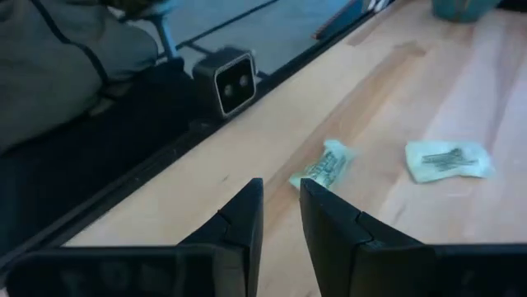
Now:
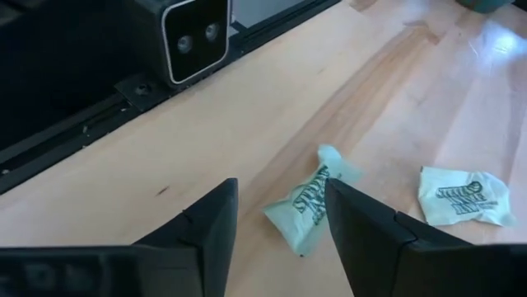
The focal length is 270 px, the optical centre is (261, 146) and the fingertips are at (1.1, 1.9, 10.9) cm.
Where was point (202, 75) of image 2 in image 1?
[241, 108]
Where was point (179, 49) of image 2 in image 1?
[225, 94]
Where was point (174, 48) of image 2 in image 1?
[223, 94]
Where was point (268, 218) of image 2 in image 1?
[294, 185]
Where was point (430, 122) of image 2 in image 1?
[418, 113]
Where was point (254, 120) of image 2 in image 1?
[279, 131]
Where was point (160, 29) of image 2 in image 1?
[214, 85]
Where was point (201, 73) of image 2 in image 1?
[240, 107]
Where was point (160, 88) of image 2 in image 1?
[216, 121]
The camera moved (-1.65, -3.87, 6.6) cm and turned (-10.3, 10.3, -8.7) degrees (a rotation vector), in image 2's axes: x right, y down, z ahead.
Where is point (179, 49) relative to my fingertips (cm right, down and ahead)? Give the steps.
Match in image 1: (225, 94)
Lens distortion: small
Corrected for the turn = (225, 94) rotated by (10.3, -10.3, 8.7) degrees = (184, 29)
Disparity in y = 29 - 49 = -20 px
Pixels from centre = 29 - 146 = -117 px
Depth = (focal length * move down - pixels from centre * move ahead) / disparity = (270 * (-3.87) - (-117) * 6.6) / (-20) = (-1044.9 - (-772.2)) / (-20) = -272.7 / (-20) = 13.6 cm
Right of the camera = (x - centre x) * depth / focal length = (179 - 261) * 13.6 / 270 = -4.1 cm
Down from the camera = (y - centre y) * depth / focal length = (49 - 146) * 13.6 / 270 = -4.9 cm
Offset = (right, down, depth) - fingertips = (-4.1, -4.9, 13.6) - (1.1, 1.9, 10.9) = (-5.2, -6.8, 2.7) cm
Between the fingers? no
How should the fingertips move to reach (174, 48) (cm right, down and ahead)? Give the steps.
Match in image 1: (223, 94)
Lens distortion: small
Corrected for the turn = (223, 94) rotated by (10.3, -10.3, 8.7) degrees = (181, 28)
Disparity in y = 28 - 48 = -20 px
Pixels from centre = 28 - 146 = -118 px
Depth = (focal length * move down - pixels from centre * move ahead) / disparity = (270 * (-3.87) - (-118) * 6.6) / (-20) = (-1044.9 - (-778.8)) / (-20) = -266.1 / (-20) = 13.3 cm
Right of the camera = (x - centre x) * depth / focal length = (174 - 261) * 13.3 / 270 = -4.3 cm
Down from the camera = (y - centre y) * depth / focal length = (48 - 146) * 13.3 / 270 = -4.8 cm
Offset = (right, down, depth) - fingertips = (-4.3, -4.8, 13.3) - (1.1, 1.9, 10.9) = (-5.4, -6.7, 2.4) cm
Between the fingers? no
